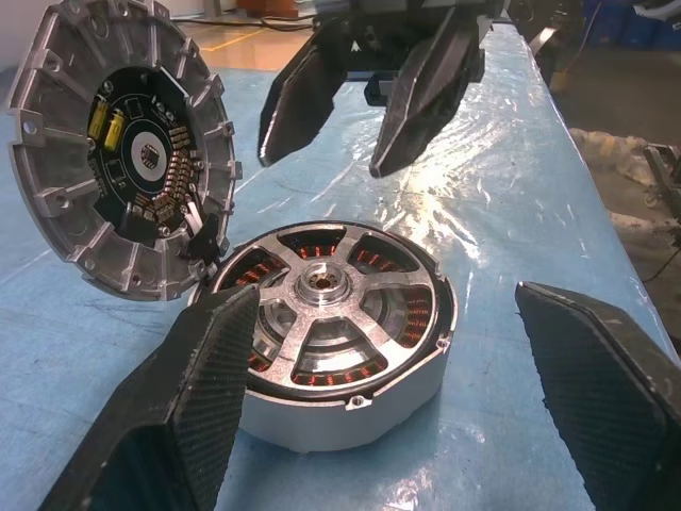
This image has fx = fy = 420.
farther item, pixel <306, 119> vs pixel <253, 395> ... pixel <306, 119>
distance camera to pixel <197, 280> ... 147 mm
depth of pixel <583, 406> ... 75 mm
distance pixel <197, 280> to pixel <306, 119> ... 73 mm
